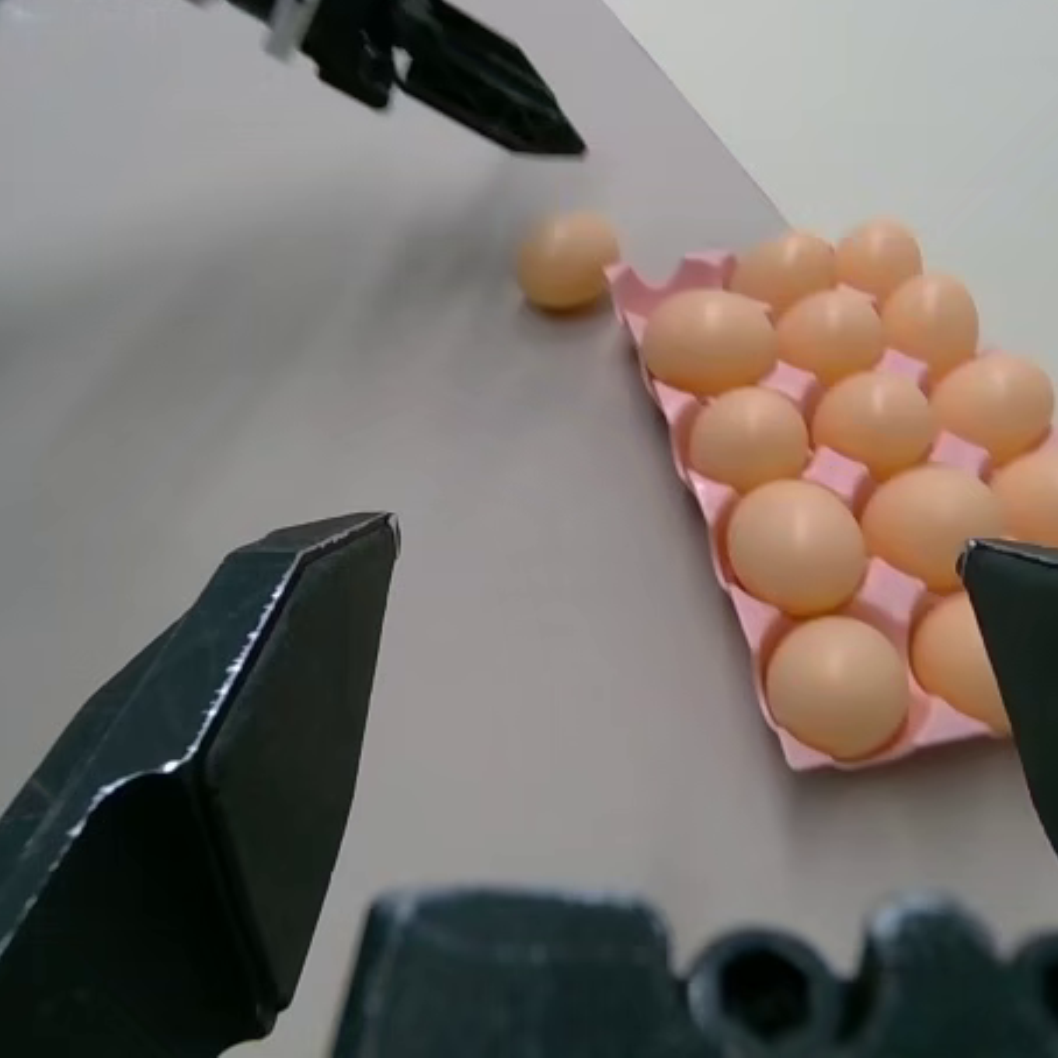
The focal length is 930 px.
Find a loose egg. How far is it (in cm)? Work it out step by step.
Location: (565, 257)
Opposite edges: (518, 263), (616, 263)
Apparent span = 616 - 518 = 98 px
True span ≈ 4.1 cm
Depth = focal length * true span / apparent span = 930 * 4.1 / 98 = 38.9 cm
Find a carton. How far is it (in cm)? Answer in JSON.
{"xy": [835, 476], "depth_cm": 29.8}
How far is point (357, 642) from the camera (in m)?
0.088
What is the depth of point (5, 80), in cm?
53.0
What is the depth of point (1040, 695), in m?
0.087
